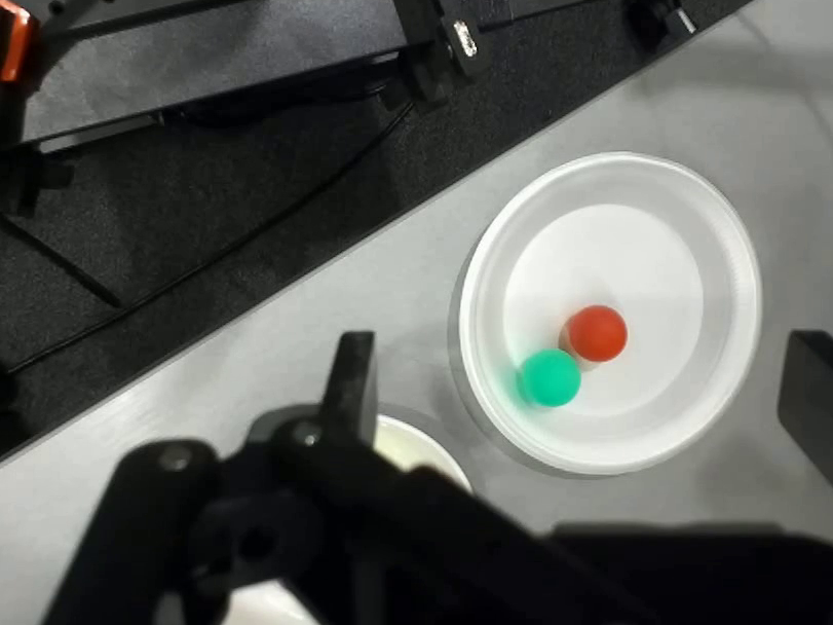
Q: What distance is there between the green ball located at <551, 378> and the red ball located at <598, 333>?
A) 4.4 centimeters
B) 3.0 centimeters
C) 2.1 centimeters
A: A
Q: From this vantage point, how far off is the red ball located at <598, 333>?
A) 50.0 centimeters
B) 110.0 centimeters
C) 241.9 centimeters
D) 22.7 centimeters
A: A
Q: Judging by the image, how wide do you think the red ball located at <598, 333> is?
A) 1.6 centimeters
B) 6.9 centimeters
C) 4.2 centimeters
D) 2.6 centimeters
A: C
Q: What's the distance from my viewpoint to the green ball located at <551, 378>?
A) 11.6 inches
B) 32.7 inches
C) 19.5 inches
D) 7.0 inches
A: C
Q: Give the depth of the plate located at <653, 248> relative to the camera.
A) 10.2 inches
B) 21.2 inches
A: B
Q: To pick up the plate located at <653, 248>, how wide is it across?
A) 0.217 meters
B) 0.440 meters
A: A
